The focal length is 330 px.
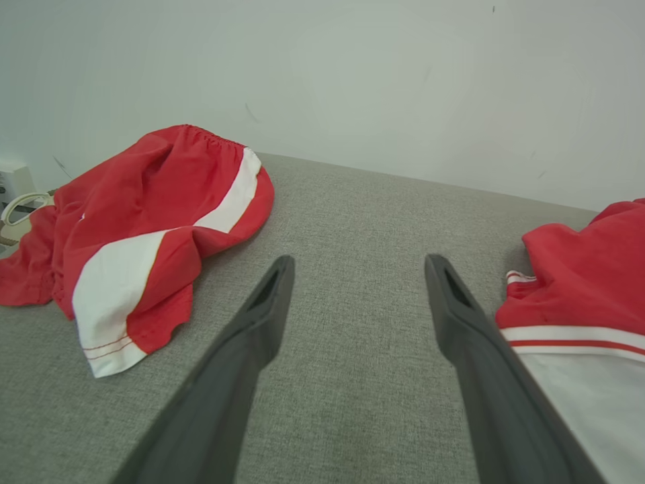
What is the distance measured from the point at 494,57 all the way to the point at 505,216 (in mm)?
312

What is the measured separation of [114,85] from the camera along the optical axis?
2.066 feet

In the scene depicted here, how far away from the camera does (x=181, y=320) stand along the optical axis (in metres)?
0.202

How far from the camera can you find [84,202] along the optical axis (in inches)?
10.62

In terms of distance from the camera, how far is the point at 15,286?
22.9cm

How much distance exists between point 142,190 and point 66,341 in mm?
118

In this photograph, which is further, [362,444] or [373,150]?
[373,150]

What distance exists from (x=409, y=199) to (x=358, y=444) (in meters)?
0.264

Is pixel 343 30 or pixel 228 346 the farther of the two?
pixel 343 30

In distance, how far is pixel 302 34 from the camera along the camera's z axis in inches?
20.85

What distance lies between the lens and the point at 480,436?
0.064 meters

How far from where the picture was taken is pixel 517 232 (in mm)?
321

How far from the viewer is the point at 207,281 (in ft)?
0.787

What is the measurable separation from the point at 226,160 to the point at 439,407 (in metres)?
0.290

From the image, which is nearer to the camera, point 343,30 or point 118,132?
point 343,30

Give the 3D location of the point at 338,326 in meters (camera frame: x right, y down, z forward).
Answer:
(0.011, 0.054, 0.213)

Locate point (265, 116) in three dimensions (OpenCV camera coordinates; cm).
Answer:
(-10.4, -23.0, 60.7)

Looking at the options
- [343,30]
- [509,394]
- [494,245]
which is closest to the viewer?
[509,394]

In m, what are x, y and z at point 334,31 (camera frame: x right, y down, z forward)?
(0.020, -0.341, 0.519)

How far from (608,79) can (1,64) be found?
1.105 metres

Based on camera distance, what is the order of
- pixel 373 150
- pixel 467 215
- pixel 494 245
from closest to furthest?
pixel 494 245 < pixel 467 215 < pixel 373 150

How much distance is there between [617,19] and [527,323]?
0.563m

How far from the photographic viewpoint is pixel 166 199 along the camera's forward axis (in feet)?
0.932
